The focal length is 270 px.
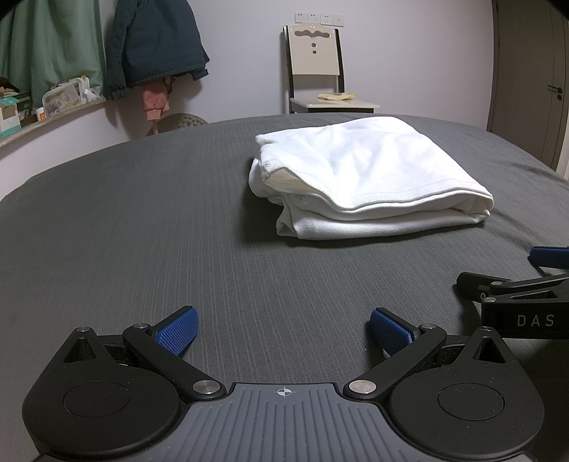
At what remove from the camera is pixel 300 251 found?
0.188 m

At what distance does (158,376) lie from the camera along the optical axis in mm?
61

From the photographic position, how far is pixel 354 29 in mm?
1315

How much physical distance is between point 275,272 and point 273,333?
0.157ft

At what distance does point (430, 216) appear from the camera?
0.622 ft

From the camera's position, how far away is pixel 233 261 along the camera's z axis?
184 millimetres

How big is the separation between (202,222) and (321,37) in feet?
5.593

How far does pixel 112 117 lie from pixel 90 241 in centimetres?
121.5

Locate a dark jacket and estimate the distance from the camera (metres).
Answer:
(156,46), 0.905 metres

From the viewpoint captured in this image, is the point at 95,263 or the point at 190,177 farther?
the point at 190,177

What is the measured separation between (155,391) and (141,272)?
147 mm

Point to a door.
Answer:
[554,89]

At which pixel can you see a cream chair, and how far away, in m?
(315, 67), 1.431 m

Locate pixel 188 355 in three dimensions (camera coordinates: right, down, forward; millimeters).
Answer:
(-48, 58, 124)

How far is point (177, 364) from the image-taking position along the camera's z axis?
0.228ft

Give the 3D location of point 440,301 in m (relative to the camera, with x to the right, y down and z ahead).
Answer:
(0.095, 0.035, 0.139)

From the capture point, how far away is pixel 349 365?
0.379ft

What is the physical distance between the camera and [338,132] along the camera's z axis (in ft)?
0.969

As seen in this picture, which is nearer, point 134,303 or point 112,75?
point 134,303

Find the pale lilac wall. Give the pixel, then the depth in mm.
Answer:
(242, 53), 1330 mm

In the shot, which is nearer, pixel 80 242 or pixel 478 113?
pixel 80 242

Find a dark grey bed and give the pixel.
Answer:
[142,231]
